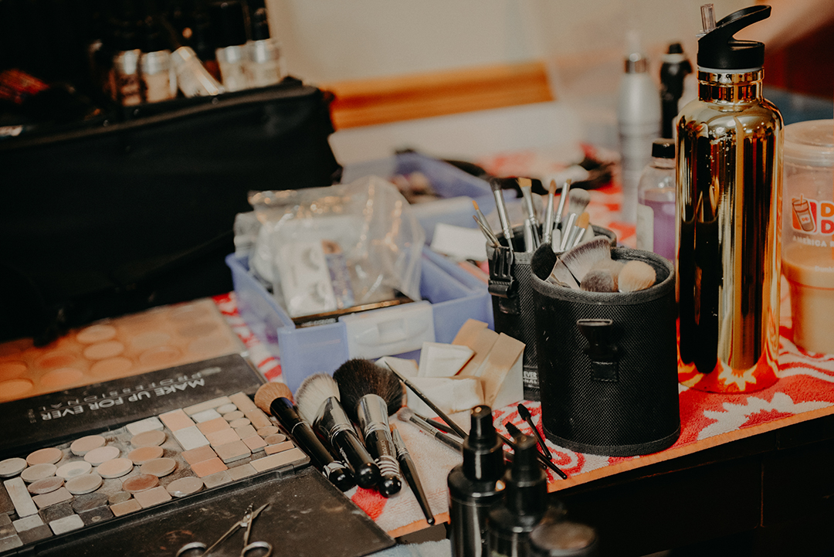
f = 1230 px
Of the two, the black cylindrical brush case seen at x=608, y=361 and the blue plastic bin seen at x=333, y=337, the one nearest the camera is the black cylindrical brush case.
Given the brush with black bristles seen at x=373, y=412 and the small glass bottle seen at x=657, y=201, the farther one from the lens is the small glass bottle.
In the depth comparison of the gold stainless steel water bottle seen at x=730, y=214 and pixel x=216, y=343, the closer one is the gold stainless steel water bottle seen at x=730, y=214.
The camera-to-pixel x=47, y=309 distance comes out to 1095 mm.
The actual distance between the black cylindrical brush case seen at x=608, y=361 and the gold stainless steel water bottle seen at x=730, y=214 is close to 140 mm.
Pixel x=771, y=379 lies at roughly 908 mm from the camera.
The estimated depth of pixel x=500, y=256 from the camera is 887 mm.
